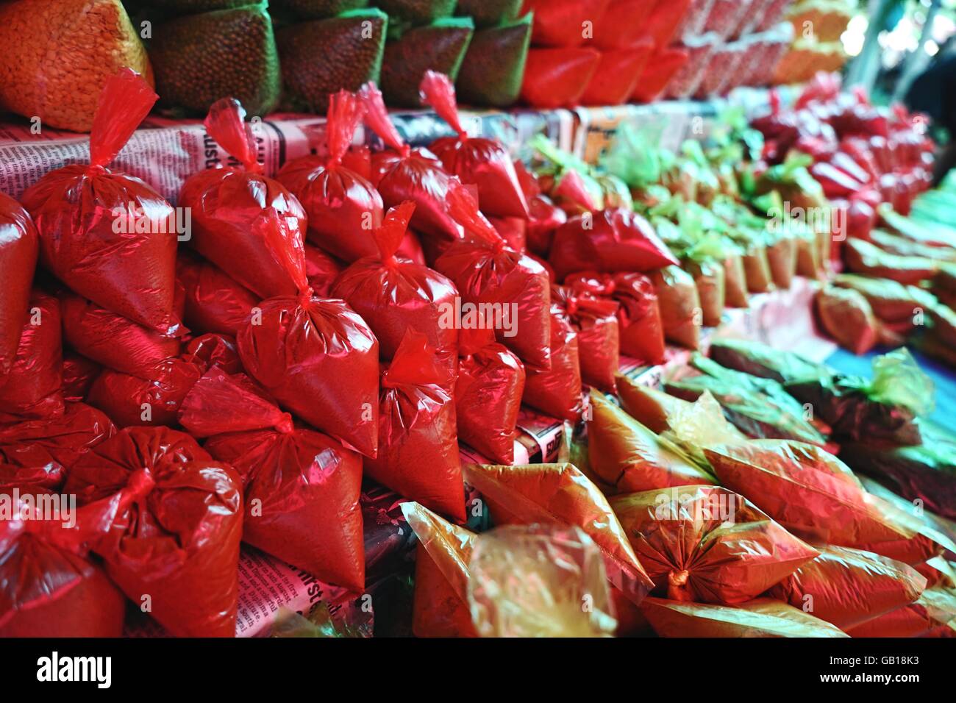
**To grasp the bag of red spice powder at (98, 215), what opening width is needed?
Options: 168 mm | 67 mm | 106 mm | 266 mm**
106 mm

**How much does the bag of red spice powder at (98, 215) measure along its longest side?
Options: 180 mm | 255 mm**
180 mm

